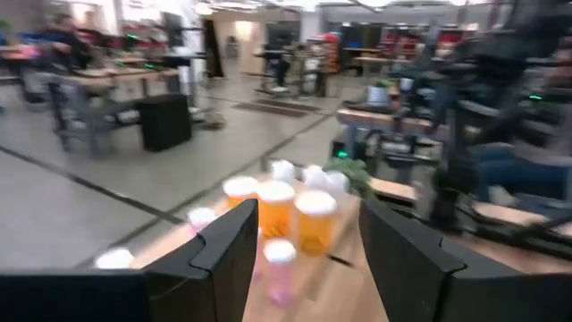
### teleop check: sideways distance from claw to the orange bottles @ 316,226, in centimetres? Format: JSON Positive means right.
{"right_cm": 2.3}

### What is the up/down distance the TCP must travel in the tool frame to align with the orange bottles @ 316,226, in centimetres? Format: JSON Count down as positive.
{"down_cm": 13.3}

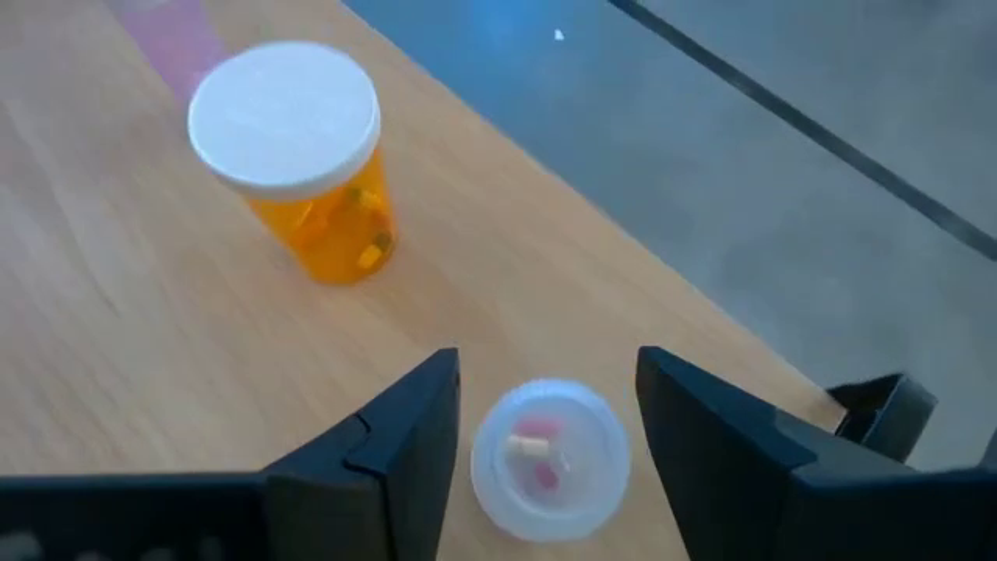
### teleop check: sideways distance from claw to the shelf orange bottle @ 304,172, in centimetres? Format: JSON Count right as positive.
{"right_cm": -5.8}

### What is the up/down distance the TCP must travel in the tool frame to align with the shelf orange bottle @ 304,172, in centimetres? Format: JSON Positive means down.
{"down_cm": -3.8}

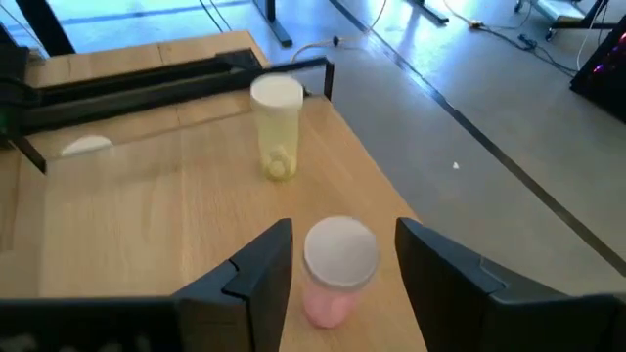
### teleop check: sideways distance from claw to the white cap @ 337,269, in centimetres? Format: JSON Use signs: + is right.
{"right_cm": -0.5}

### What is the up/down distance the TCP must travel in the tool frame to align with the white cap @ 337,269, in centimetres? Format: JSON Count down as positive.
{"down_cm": 1.0}

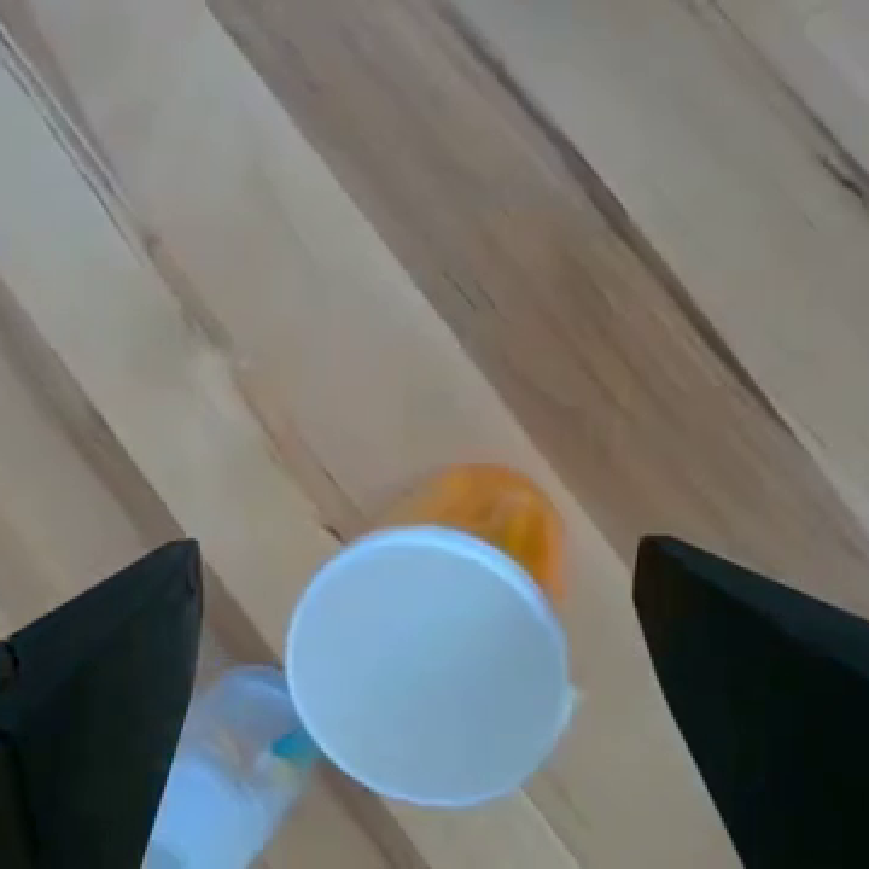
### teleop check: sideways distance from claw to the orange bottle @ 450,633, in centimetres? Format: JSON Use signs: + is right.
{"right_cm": 0.4}

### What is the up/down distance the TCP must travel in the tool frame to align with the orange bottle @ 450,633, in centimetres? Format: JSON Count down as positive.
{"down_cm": 1.5}

